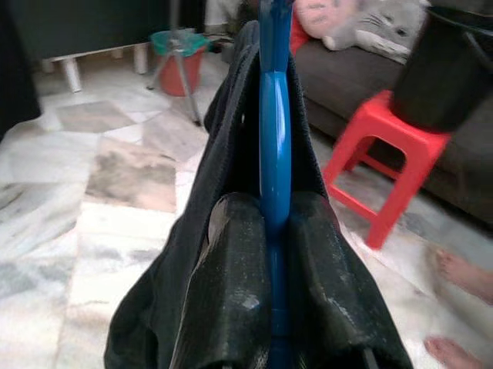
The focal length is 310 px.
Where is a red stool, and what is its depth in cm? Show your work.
Pixel: (373, 122)
Endpoints: (337, 142), (415, 192)
Size in pixels = √((415 − 337)² + (192 − 142)²) = 93 px
Actual size ≈ 30.0 cm
Depth = focal length × actual size ÷ size in pixels = 310 × 30.0 ÷ 93 = 100.0 cm
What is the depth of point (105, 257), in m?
0.89
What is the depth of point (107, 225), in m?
0.96
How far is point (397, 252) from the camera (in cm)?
116.7
